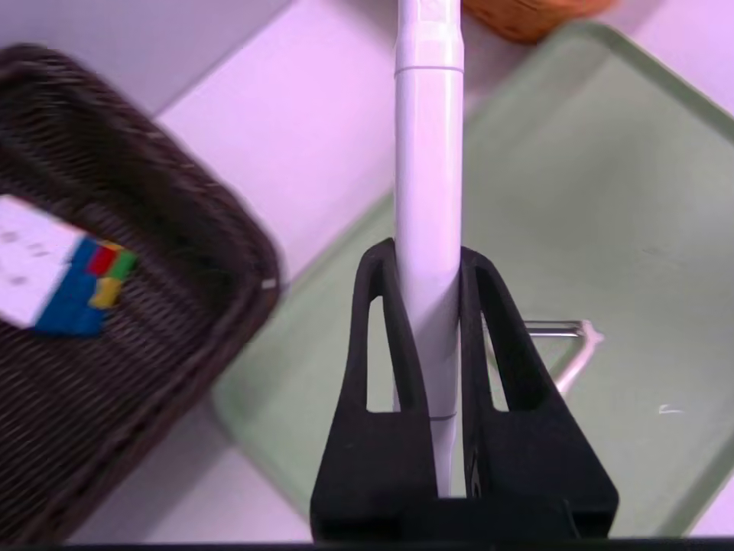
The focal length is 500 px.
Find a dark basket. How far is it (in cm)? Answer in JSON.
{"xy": [38, 412], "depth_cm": 29.9}
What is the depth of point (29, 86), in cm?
25.4
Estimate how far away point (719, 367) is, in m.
0.308
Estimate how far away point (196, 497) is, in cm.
29.5
